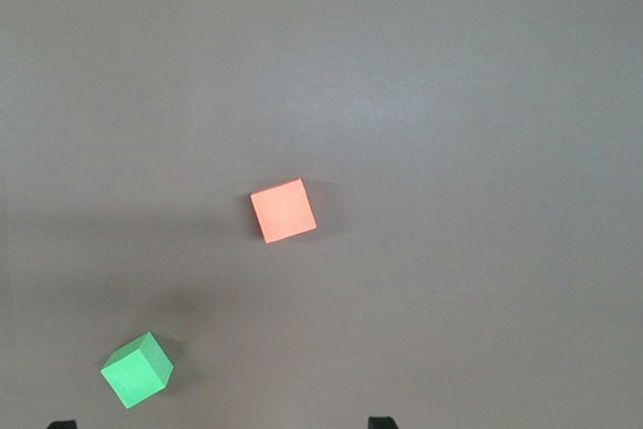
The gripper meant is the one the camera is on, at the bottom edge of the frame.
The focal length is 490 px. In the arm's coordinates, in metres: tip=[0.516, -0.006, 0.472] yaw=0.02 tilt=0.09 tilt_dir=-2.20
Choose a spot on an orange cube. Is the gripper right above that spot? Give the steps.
Orange cube: pixel (282, 208)
Spot straight below the gripper: (261, 233)
Offset right in the picture ≈ 0.025 m
Offset up in the picture ≈ 0.031 m
Picture right, in the arm's axes = (cos(yaw), sin(yaw)) = (cos(0.02), sin(0.02)) = (1.000, 0.020)
Picture up, in the arm's axes = (-sin(yaw), cos(yaw)) = (-0.020, 1.000)
Move = offset right × picture right + offset up × picture up = 0.025 × (1.000, 0.020) + 0.031 × (-0.020, 1.000) = (0.024, 0.032) m
Goal = tip + move = (0.516, -0.006) + (0.024, 0.032) = (0.540, 0.026) m
Length of the move = √(0.024² + 0.032²) = 0.040 m
Lined up (within 0.02 m)? 0.040 ≥ 0.02, so no
